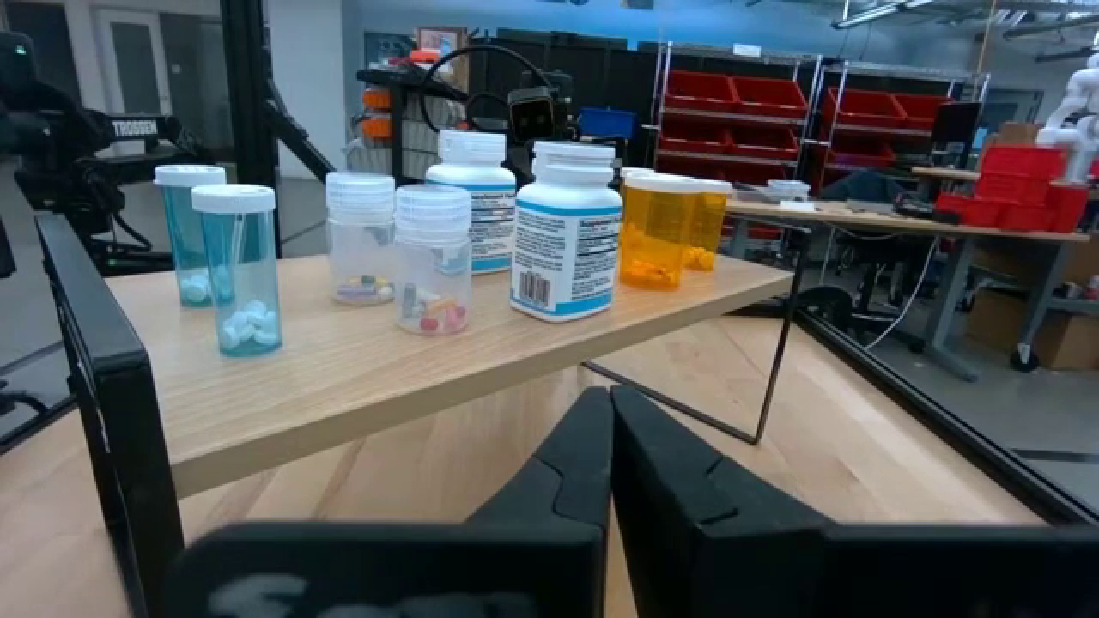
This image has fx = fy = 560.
1. What size is the bottle at (567, 206) along its longest edge in inches?
about 3.2 in
2. To pick up the bottle at (567, 206), how wide is it across in inches?
about 1.9 in
3. Would you say the long light-wood shelf board at (356, 376) or the bottle at (567, 206) is farther from the camera?
the bottle
